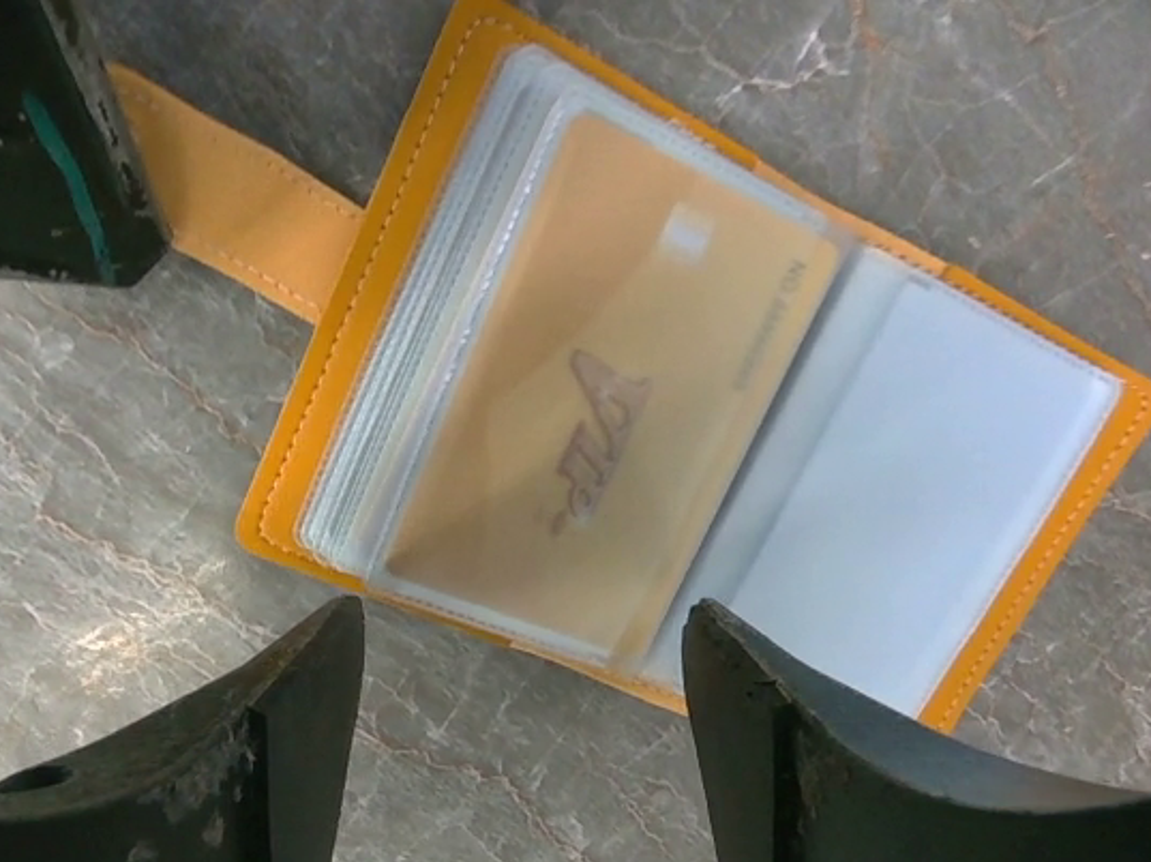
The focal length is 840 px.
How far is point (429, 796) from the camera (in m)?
0.18
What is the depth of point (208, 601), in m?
0.16
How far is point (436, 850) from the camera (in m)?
0.19
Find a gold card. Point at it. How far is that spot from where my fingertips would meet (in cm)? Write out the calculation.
Where the fingertips would meet: at (520, 617), depth ≈ 14.9 cm
Gold card: at (656, 294), depth ≈ 14.9 cm
Ahead = object depth - fingertip depth = 14.9 - 14.9 = 0.0 cm
Right of the fingertips ≈ 2.4 cm
Down from the fingertips ≈ -5.7 cm
Total distance = √(ahead² + right² + down²) = √(0.0² + 2.4² + (-5.7)²) = 6.2 cm
